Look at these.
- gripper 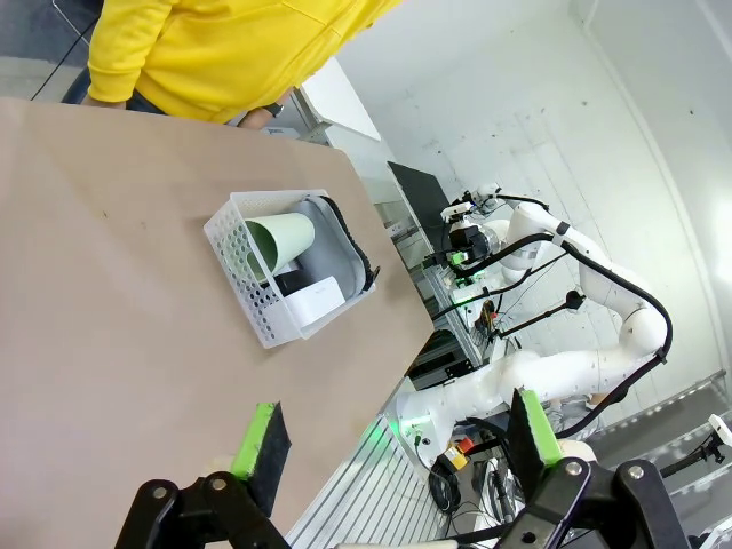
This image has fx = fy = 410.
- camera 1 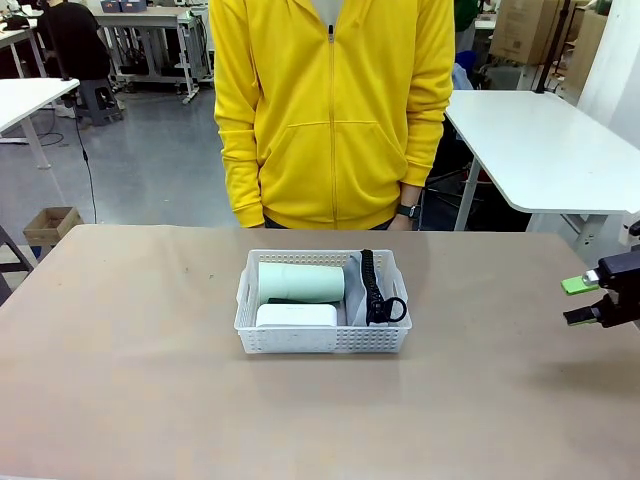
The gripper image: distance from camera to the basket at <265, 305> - 0.53 meters
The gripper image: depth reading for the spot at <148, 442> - 0.34 meters
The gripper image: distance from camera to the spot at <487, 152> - 2.78 meters
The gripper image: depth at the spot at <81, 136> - 0.41 meters
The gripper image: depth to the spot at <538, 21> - 2.38 meters
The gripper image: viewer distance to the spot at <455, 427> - 1.08 meters
